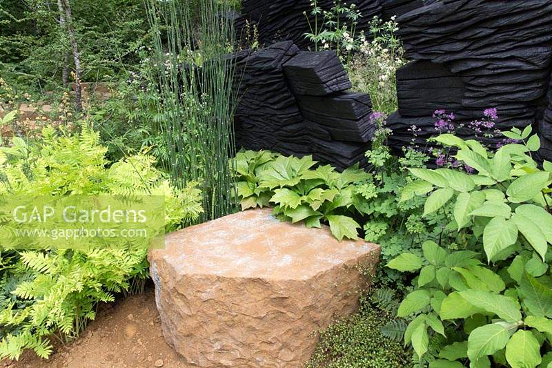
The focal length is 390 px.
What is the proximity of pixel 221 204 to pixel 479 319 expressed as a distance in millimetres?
1598

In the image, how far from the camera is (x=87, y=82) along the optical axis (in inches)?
205

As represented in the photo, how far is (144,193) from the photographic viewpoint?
7.18ft

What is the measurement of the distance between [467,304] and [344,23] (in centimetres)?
387

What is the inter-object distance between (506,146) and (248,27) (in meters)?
3.54

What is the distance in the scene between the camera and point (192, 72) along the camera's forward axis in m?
2.31

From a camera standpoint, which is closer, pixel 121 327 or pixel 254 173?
pixel 121 327

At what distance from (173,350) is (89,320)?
55cm

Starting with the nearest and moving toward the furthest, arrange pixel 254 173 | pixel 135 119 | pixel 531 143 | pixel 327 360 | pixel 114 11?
1. pixel 531 143
2. pixel 327 360
3. pixel 254 173
4. pixel 135 119
5. pixel 114 11

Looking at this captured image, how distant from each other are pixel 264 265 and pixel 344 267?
0.38 m

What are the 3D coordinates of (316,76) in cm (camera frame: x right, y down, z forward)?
(25, -67, 249)

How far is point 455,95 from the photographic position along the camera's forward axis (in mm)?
2238

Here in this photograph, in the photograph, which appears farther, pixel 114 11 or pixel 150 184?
pixel 114 11

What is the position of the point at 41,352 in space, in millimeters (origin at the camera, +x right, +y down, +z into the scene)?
(-1123, 807, 1892)

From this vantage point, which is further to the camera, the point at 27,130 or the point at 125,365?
the point at 27,130

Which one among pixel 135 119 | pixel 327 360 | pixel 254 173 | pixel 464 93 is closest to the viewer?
pixel 327 360

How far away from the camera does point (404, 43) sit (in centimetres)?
237

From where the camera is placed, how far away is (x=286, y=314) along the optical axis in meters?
1.77

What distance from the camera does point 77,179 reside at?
6.75ft

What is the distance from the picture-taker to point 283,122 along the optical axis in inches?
119

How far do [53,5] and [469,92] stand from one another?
14.3 ft

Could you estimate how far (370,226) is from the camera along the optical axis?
2.11 m

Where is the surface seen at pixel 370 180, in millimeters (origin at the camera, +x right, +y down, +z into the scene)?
(571, -21, 2375)
